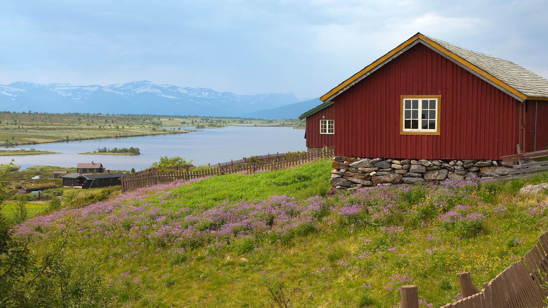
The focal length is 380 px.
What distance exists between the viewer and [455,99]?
14266 millimetres

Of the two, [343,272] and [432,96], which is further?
[432,96]

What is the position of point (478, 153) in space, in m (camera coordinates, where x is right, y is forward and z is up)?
(7.48, 14.03, 0.02)

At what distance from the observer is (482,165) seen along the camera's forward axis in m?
14.0

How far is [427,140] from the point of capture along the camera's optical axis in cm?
1459

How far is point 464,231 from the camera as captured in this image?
32.2 ft

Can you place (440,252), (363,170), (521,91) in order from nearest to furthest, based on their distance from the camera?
(440,252) < (521,91) < (363,170)

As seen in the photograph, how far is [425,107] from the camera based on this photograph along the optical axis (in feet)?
48.3

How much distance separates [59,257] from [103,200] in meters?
20.0

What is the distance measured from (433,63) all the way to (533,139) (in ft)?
18.6

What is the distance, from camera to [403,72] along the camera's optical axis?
1490cm

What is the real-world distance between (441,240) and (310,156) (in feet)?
57.1

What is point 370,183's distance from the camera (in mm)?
15516

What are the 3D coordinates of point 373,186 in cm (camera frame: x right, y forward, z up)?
(400, 1548, -130)

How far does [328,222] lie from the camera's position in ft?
40.7

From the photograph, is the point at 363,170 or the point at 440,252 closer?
the point at 440,252

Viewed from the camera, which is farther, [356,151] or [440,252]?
[356,151]

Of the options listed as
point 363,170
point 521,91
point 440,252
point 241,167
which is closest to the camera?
point 440,252

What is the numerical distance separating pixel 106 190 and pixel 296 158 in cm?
1403

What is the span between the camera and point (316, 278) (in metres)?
9.52

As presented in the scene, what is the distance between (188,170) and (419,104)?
19.9m

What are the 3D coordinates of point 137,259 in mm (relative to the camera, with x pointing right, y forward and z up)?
(-4592, 12922, -3544)

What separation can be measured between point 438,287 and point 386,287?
3.28 ft
